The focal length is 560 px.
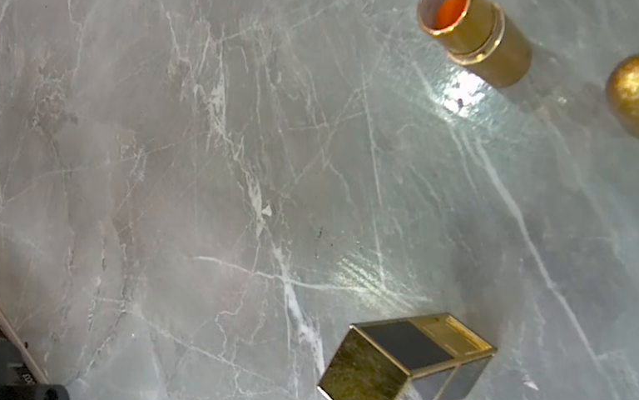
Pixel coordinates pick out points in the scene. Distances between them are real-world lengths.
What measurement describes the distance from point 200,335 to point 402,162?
14.2 centimetres

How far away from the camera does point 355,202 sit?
25.5 centimetres

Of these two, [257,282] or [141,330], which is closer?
[257,282]

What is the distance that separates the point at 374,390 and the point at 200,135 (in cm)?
19.4

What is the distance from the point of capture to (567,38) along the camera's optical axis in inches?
8.53

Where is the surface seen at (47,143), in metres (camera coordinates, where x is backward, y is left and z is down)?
(-0.404, 0.206, -0.039)

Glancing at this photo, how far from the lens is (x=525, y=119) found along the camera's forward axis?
0.724 ft

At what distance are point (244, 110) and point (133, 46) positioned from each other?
0.11 metres

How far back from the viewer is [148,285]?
0.33 metres

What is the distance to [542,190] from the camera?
215mm

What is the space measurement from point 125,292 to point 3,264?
0.549 ft

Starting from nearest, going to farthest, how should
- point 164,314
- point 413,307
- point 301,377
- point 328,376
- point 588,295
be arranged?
point 328,376
point 588,295
point 413,307
point 301,377
point 164,314

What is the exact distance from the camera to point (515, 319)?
0.701 ft

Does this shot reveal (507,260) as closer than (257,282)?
Yes

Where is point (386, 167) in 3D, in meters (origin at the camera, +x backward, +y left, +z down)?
(-0.249, -0.026, -0.012)

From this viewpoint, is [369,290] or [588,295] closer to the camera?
[588,295]

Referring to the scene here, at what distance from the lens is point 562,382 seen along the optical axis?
0.20 metres

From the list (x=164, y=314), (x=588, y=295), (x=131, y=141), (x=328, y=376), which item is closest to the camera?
(x=328, y=376)

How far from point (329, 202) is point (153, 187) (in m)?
0.13

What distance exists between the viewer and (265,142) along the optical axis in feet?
0.94

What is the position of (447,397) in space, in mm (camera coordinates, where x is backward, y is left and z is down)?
(-197, -43, 65)

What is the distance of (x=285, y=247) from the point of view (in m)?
0.27

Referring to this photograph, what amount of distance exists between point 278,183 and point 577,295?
13.8 centimetres
